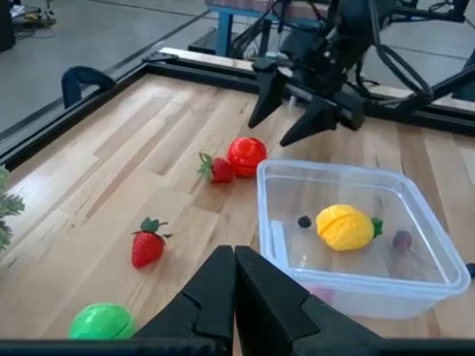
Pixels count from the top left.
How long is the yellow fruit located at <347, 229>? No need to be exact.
~7 cm.
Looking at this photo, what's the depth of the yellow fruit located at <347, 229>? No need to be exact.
~38 cm.
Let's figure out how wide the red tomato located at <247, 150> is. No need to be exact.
~5 cm.
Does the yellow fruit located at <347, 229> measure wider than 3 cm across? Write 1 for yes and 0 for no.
1
